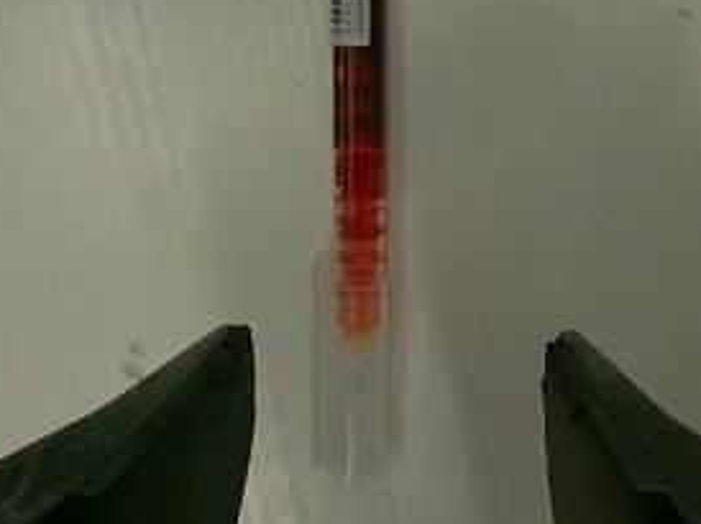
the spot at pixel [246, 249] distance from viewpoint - 19.7 centimetres
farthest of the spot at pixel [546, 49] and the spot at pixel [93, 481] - the spot at pixel [546, 49]
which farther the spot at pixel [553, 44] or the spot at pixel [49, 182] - the spot at pixel [49, 182]
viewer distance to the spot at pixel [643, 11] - 17.2 centimetres
